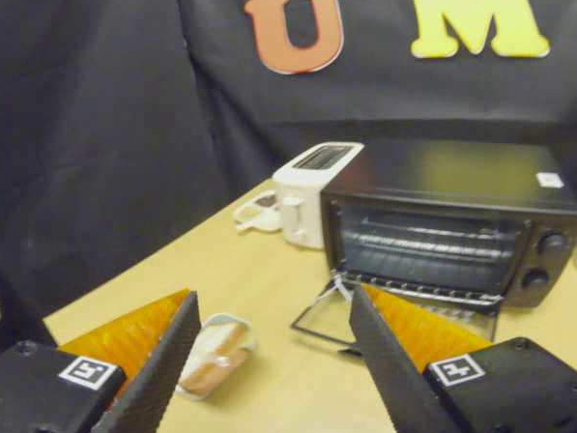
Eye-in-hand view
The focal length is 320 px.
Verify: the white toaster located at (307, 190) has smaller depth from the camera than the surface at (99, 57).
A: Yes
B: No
A: Yes

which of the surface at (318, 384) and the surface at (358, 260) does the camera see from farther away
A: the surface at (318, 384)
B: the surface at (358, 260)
B: the surface at (358, 260)

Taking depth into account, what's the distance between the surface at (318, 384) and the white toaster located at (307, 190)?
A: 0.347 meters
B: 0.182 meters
A: 0.347 meters

